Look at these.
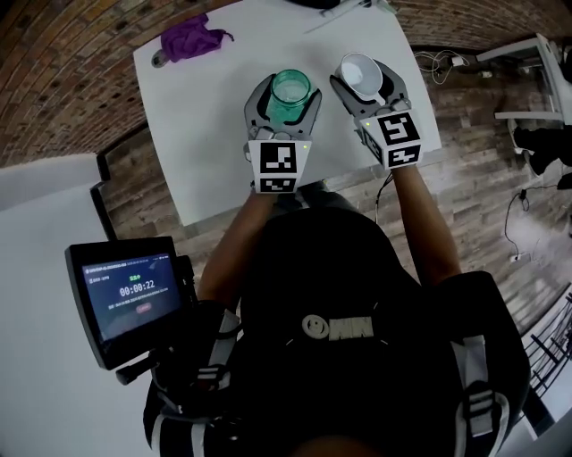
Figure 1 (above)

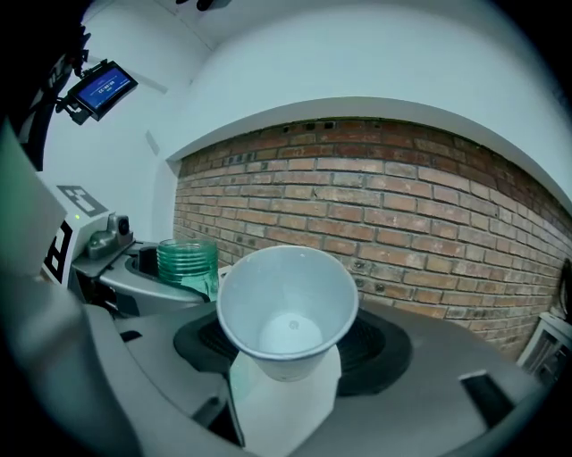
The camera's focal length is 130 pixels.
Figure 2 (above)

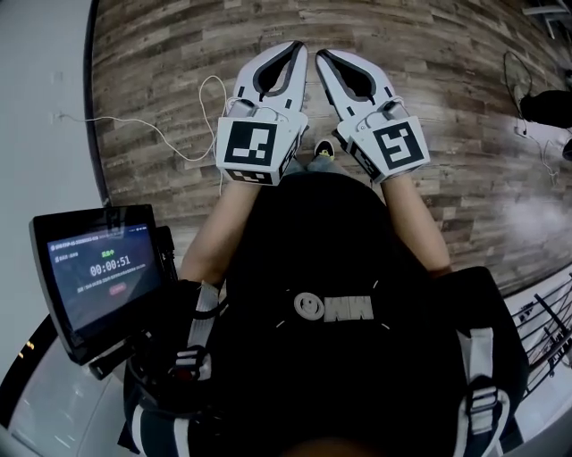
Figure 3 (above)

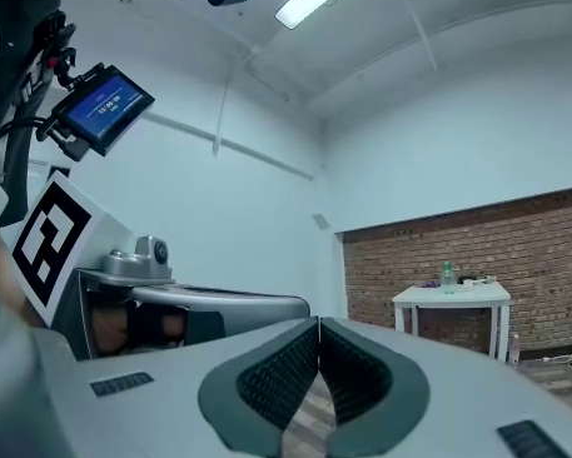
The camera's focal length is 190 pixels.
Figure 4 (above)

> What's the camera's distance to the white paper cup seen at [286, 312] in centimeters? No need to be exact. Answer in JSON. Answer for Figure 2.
{"result_cm": 9}
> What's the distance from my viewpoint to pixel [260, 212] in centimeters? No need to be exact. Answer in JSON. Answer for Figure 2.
{"result_cm": 58}
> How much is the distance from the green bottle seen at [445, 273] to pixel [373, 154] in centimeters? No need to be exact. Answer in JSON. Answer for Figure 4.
{"result_cm": 143}
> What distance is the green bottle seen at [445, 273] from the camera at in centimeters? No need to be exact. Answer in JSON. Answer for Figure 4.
{"result_cm": 104}
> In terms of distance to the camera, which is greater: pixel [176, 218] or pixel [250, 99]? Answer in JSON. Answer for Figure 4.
{"result": "pixel [250, 99]"}
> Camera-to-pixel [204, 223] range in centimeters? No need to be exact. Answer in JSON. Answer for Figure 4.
{"result_cm": 150}
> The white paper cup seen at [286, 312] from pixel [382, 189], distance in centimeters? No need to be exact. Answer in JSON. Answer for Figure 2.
{"result_cm": 48}
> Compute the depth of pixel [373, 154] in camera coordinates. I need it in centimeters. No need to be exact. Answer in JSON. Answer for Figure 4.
{"result_cm": 185}
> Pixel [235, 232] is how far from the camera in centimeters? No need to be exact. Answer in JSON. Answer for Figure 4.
{"result_cm": 164}
